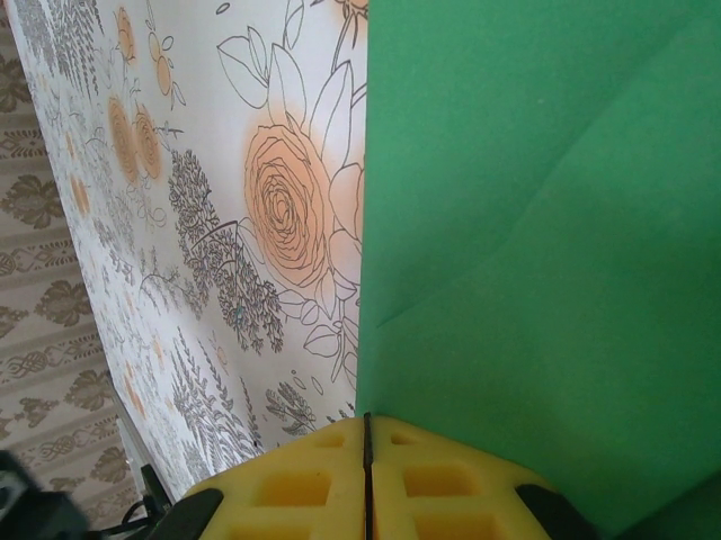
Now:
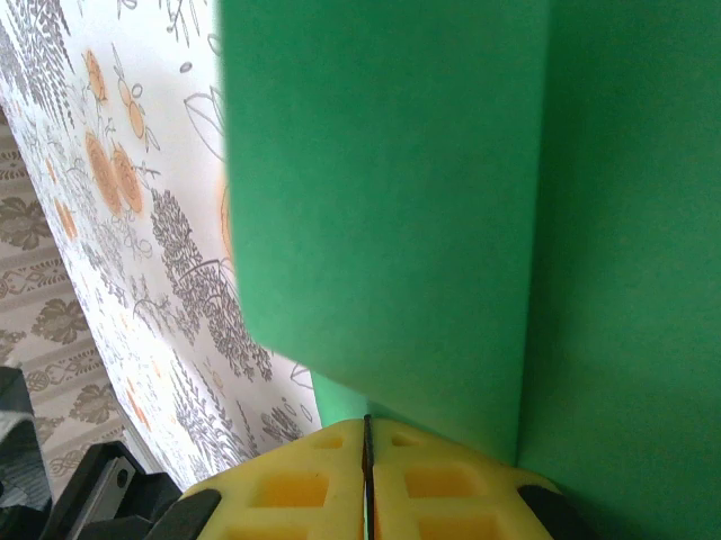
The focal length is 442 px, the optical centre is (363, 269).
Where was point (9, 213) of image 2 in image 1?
[24, 190]
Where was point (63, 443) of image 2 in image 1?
[55, 428]
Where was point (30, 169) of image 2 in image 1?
[49, 146]
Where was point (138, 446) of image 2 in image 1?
[130, 435]
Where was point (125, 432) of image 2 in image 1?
[118, 421]
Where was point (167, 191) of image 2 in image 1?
[188, 151]
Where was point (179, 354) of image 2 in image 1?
[183, 331]
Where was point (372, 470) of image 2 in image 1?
on the gripper
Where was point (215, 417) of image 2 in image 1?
[215, 398]
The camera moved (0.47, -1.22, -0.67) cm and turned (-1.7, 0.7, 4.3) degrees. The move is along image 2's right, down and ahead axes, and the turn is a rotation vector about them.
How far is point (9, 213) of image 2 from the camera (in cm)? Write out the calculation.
In image 1: (24, 190)
Lens distortion: small
Without the rotation = (24, 190) rotated by (1.7, -0.7, -4.3) degrees = (8, 202)
Disparity in y = 202 - 213 = -11 px
Pixels from centre = 202 - 269 = -67 px
Depth = (focal length · move down - pixels from centre · move ahead) / disparity = (442 · (-1.22) - (-67) · (-0.67)) / (-11) = (-539.24 - 44.89) / (-11) = -584.13 / (-11) = 53.1 cm
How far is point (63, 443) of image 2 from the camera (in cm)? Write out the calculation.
In image 1: (55, 428)
Lens distortion: small
Without the rotation = (55, 428) rotated by (1.7, -0.7, -4.3) degrees = (63, 437)
Disparity in y = 437 - 443 = -6 px, too small to triangulate
Estimated depth ≈ 63.4 cm
